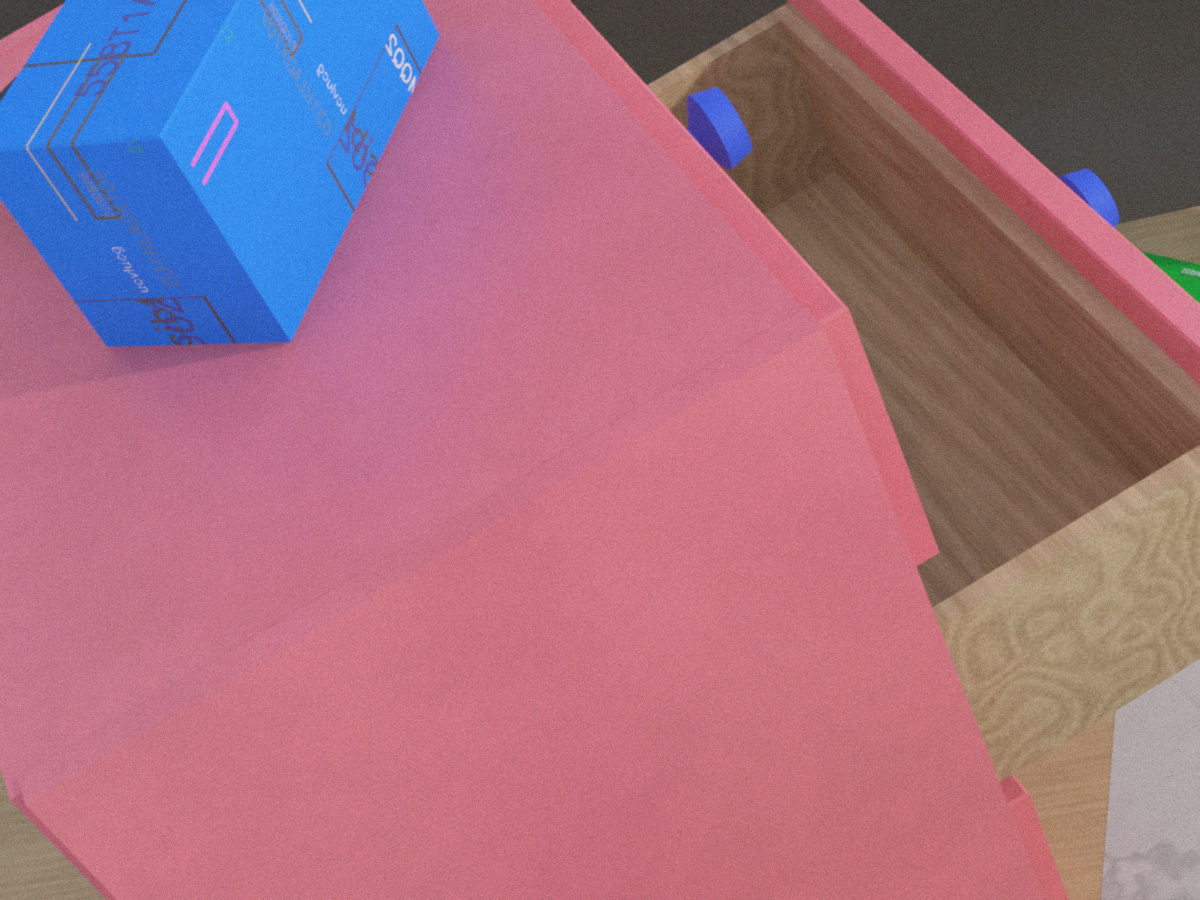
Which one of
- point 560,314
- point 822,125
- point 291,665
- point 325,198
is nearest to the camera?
point 291,665

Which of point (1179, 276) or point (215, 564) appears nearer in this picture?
point (215, 564)

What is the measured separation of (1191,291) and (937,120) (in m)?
0.33

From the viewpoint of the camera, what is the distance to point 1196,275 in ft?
3.55

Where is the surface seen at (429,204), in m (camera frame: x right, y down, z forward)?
(-0.049, -0.071, 0.641)

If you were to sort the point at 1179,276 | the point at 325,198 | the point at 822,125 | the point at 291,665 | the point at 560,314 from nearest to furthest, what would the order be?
the point at 291,665 → the point at 560,314 → the point at 325,198 → the point at 822,125 → the point at 1179,276

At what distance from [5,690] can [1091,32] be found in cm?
85.0

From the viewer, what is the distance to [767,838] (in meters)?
0.67

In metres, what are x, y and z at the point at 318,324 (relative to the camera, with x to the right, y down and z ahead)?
(-0.079, -0.035, 0.622)

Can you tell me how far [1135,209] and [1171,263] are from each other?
0.825 ft

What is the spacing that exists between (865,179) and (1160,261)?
0.833 ft

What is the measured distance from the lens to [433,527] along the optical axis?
0.55 meters

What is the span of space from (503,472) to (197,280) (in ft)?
0.37

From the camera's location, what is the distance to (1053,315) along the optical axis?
769 millimetres

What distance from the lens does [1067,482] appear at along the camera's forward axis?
0.80 m

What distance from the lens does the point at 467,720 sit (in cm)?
58.4

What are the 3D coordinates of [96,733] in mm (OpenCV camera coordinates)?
(-124, 70, 546)

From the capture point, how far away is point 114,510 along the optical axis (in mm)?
600

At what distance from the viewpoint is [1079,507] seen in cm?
78.5

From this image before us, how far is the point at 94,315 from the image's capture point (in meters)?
0.64

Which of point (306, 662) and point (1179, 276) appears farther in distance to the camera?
point (1179, 276)

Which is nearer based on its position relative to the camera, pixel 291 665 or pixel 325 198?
pixel 291 665

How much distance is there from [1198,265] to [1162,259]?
19 mm
